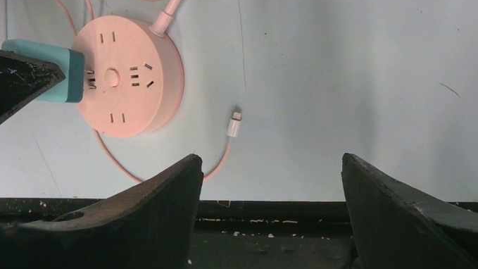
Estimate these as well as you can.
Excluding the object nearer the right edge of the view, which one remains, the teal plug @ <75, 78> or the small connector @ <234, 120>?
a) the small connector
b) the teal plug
b
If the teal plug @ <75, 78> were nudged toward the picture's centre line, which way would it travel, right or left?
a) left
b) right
b
